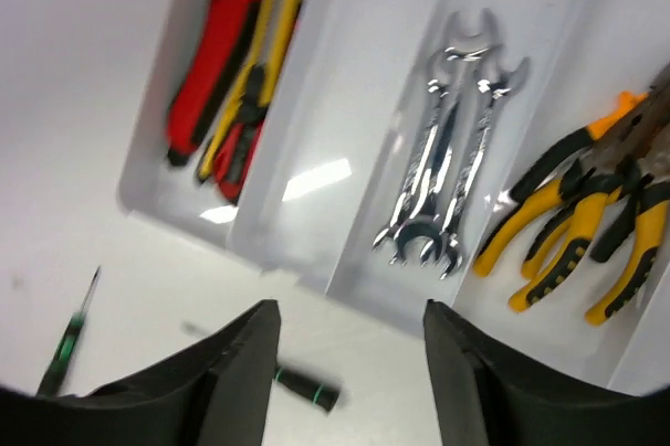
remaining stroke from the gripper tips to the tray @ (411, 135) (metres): 0.18
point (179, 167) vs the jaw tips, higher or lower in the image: higher
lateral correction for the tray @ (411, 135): right
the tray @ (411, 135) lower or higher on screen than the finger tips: higher
